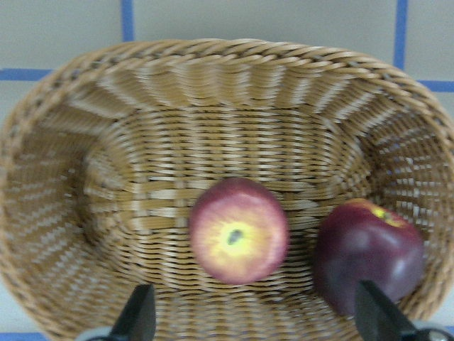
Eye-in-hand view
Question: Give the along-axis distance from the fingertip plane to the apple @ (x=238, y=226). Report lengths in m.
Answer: around 0.067 m

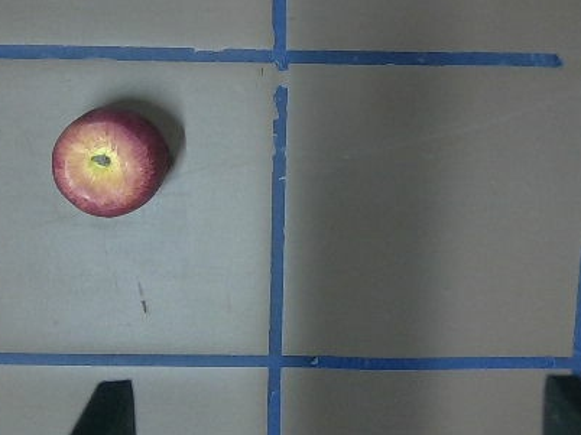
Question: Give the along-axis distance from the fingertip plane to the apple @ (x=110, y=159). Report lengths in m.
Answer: around 0.283 m

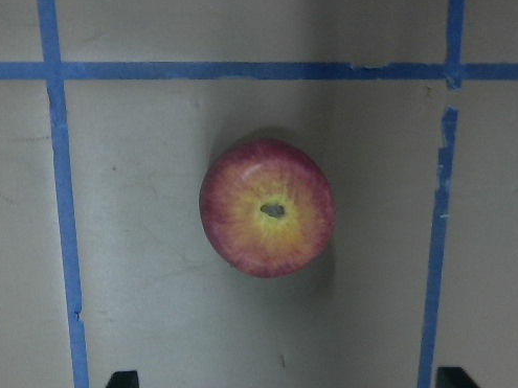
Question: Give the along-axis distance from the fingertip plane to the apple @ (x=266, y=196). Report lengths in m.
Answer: around 0.091 m

